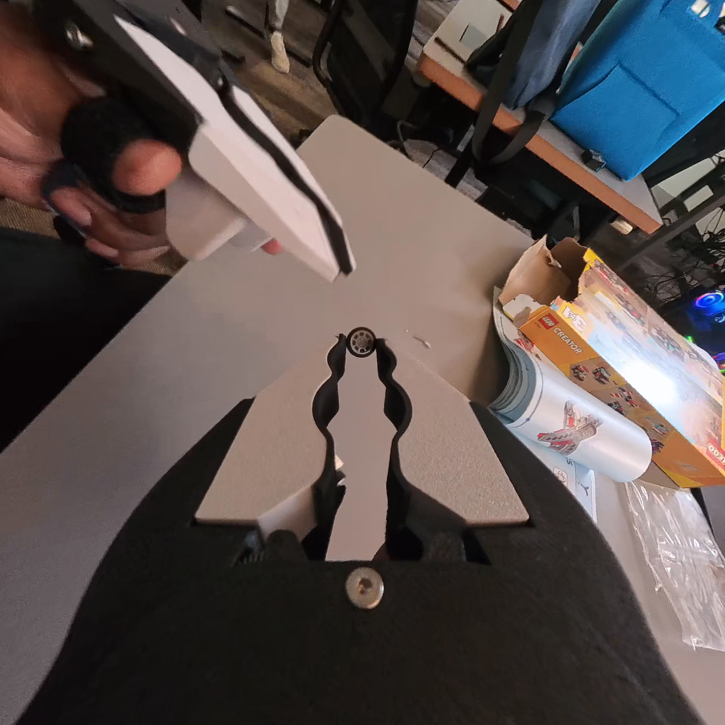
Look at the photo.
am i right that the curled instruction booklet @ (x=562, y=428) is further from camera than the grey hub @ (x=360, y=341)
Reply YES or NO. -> YES
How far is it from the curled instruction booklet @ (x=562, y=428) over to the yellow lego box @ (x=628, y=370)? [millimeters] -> 157 mm
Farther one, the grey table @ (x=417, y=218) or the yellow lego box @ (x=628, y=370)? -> the grey table
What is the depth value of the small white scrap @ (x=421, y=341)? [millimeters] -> 315 mm
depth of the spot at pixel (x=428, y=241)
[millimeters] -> 394 mm
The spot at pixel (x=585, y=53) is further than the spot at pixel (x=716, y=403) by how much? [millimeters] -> 476 mm
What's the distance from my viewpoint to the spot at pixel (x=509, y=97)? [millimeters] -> 759 mm
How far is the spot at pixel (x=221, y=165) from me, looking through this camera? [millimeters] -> 112 mm
